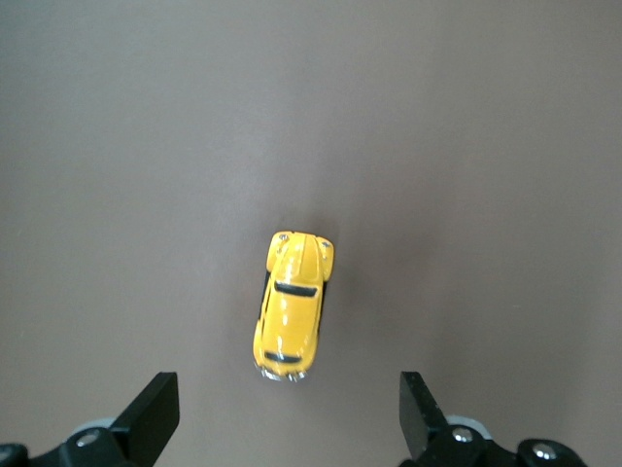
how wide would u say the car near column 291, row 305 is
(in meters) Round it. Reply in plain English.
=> The width of the car near column 291, row 305 is 0.04 meters.
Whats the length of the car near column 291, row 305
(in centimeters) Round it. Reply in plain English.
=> Lengthwise, the car near column 291, row 305 comes in at around 11 centimeters.
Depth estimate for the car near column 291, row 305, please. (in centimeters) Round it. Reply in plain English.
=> The estimated depth of the car near column 291, row 305 from the camera is 26 centimeters.
